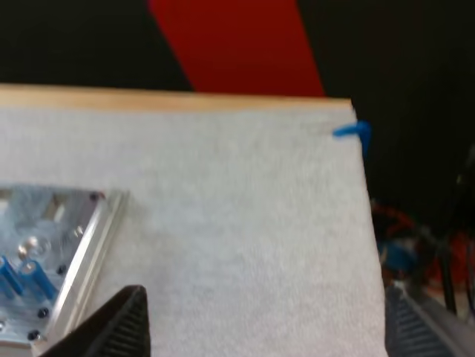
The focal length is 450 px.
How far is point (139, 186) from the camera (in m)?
0.61
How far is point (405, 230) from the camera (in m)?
1.37
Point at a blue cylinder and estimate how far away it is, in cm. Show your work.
Location: (32, 274)
Edge pixels: (23, 262), (48, 298)
Size in the image = √((48 − 23)² + (298 − 262)²) = 44 px
Actual size ≈ 4.2 cm
Depth = focal length × actual size ÷ size in the image = 450 × 4.2 ÷ 44 = 43.0 cm
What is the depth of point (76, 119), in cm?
69.2
